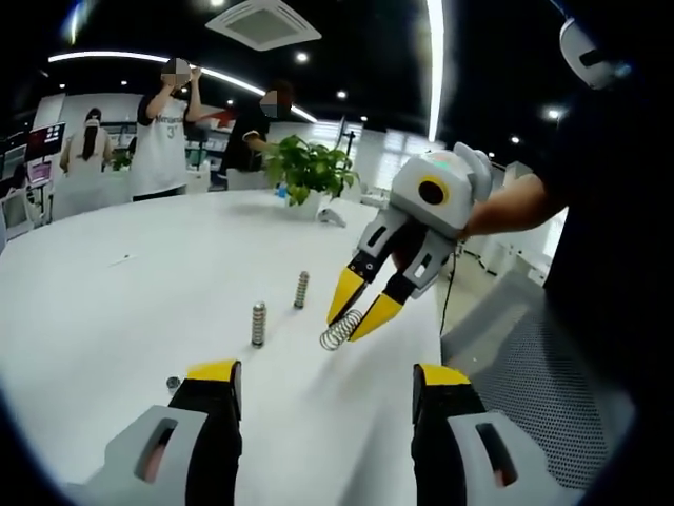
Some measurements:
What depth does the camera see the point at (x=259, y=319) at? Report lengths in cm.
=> About 22.4 centimetres.
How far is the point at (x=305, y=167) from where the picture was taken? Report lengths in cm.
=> Close to 77.5 centimetres.
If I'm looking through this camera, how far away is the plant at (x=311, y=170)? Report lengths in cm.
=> Close to 77.8 centimetres.
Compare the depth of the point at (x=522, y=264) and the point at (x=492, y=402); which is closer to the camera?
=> I'd say the point at (x=492, y=402).
